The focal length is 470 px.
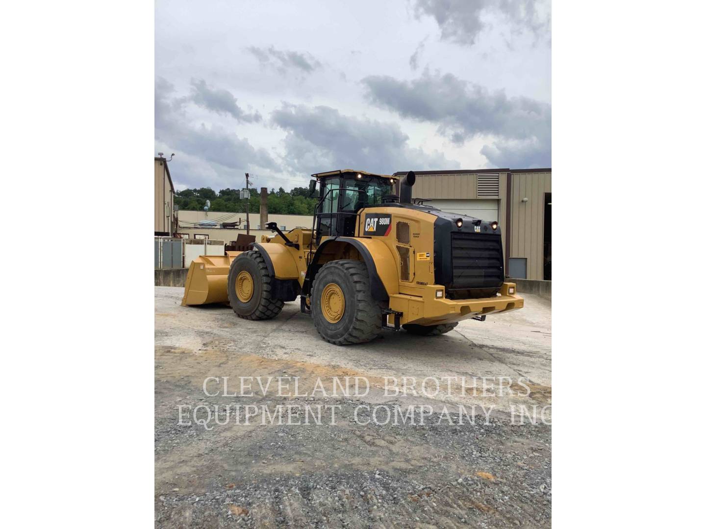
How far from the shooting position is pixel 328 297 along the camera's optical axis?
284 inches

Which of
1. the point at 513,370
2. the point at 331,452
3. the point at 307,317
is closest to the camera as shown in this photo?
the point at 331,452

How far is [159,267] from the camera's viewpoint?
20.7 metres

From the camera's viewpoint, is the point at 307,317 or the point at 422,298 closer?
the point at 422,298

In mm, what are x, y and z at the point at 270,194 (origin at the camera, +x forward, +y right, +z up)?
(39438, -6842, 5821)

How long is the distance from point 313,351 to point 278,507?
12.8ft

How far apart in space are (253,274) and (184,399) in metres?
4.83

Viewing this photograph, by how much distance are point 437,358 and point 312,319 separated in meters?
2.32

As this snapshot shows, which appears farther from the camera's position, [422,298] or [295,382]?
[422,298]

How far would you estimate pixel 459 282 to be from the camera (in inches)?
243

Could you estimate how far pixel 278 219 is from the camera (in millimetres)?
43125

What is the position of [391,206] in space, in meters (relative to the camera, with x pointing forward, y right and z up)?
(6.87, 0.57, 0.84)

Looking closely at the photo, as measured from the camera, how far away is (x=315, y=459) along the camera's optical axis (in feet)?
10.4

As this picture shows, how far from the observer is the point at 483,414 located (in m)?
4.16

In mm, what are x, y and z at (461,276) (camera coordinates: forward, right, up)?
(6176, 1410, -163)

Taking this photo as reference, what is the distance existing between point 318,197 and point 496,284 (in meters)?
3.50

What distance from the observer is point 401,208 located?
21.7ft

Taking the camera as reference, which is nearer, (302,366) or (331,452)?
(331,452)

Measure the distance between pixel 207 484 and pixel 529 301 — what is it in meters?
14.2

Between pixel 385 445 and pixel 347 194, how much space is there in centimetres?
520

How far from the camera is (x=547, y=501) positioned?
2766mm

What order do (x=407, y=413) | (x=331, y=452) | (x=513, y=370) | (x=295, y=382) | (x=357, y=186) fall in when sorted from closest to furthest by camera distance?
(x=331, y=452)
(x=407, y=413)
(x=295, y=382)
(x=513, y=370)
(x=357, y=186)

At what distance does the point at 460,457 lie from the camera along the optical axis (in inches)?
128
